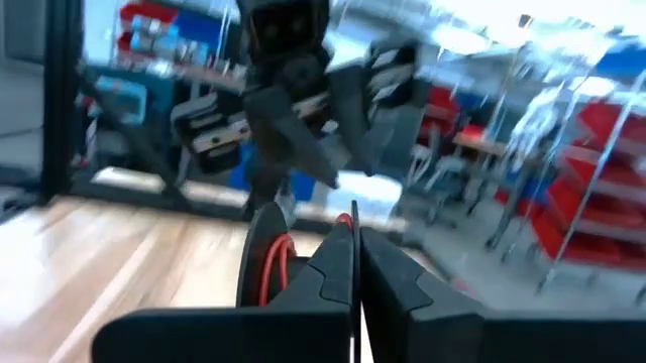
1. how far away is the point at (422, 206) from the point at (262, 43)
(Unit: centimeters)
381.4
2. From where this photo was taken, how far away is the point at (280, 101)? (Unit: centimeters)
21.0
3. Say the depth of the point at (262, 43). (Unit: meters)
0.222
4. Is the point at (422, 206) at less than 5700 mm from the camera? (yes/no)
yes
